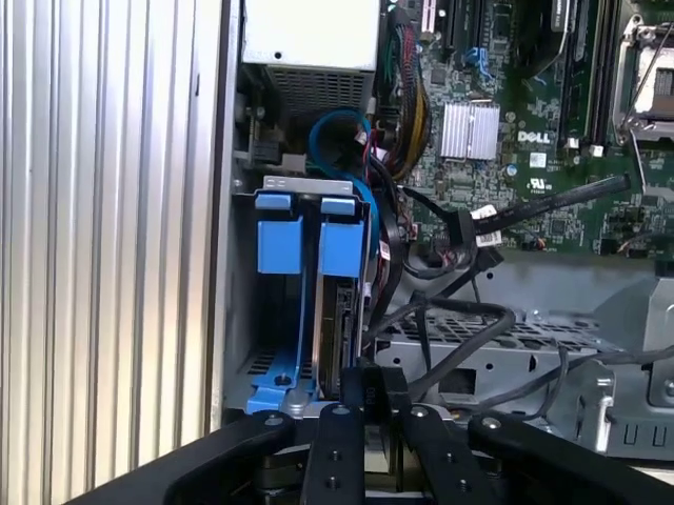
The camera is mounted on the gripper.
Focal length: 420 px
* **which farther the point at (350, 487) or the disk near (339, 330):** disk near (339, 330)
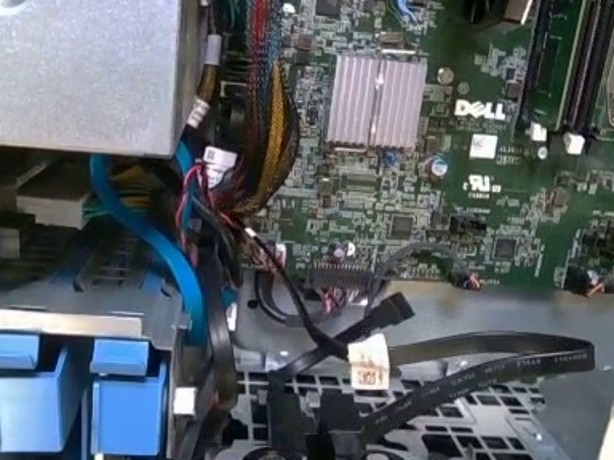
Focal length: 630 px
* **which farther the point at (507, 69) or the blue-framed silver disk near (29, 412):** point at (507, 69)
